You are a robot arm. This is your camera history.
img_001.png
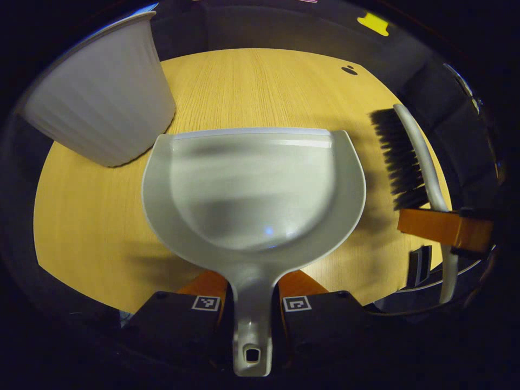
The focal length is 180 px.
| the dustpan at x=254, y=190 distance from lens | 13.2 cm |
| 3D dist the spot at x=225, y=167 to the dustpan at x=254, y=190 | 3.2 cm |
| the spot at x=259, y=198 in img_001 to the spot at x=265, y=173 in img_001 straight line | 2.3 cm |
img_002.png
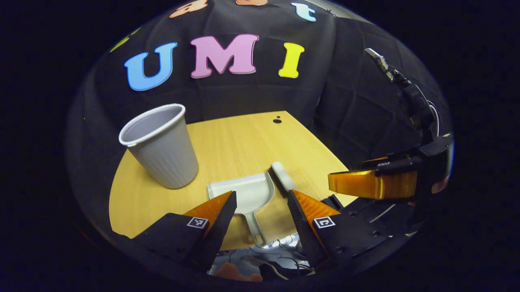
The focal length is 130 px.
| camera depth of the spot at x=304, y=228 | 7.7 cm |
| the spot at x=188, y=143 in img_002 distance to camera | 23.6 cm |
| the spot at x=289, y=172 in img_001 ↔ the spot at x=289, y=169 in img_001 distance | 0.4 cm |
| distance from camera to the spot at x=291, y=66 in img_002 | 44.6 cm |
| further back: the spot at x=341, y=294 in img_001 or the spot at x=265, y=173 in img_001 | the spot at x=265, y=173 in img_001 |
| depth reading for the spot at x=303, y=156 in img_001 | 13.6 cm |
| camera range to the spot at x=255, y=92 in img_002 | 51.0 cm |
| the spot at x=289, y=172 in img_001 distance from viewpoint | 13.4 cm |
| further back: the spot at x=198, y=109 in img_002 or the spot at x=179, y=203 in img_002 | the spot at x=198, y=109 in img_002 |
